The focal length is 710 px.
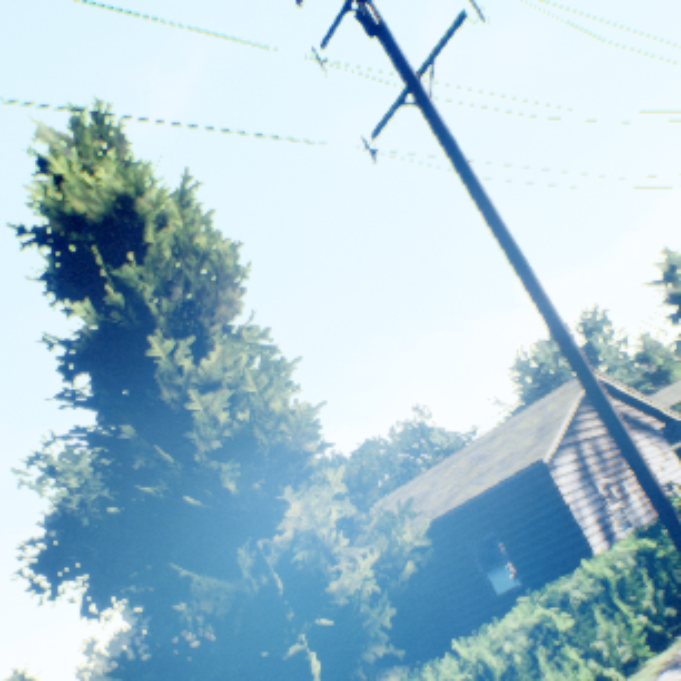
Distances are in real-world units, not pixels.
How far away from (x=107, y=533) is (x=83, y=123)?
482 inches

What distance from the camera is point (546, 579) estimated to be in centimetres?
1703

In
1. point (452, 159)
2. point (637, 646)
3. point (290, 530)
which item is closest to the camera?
point (452, 159)

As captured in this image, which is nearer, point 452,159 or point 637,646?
point 452,159

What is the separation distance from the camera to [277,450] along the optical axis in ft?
60.9

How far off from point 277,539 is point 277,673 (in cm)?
359

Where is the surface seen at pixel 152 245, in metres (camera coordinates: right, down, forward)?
(-5.33, -2.51, 21.05)

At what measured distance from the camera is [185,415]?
19167mm

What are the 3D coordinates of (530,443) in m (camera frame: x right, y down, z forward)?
(4.87, 2.73, 17.83)

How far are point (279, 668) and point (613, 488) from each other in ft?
33.8

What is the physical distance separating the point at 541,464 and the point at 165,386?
9.34 meters

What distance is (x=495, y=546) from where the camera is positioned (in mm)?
28733

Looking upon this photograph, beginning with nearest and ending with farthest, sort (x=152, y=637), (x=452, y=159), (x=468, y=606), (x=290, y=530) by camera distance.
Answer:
1. (x=452, y=159)
2. (x=290, y=530)
3. (x=468, y=606)
4. (x=152, y=637)

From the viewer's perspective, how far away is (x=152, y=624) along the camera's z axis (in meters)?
51.0

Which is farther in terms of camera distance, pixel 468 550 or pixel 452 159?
pixel 468 550

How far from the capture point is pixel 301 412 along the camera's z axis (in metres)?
18.0

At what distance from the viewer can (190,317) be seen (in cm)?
1975

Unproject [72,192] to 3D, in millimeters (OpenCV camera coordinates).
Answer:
(-7233, -3813, 20288)

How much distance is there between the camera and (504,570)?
28.4m

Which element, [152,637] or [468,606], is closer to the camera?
[468,606]

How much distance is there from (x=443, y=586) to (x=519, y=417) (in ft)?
20.3

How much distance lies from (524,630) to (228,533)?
9.09m

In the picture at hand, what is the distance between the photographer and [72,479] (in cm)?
4287
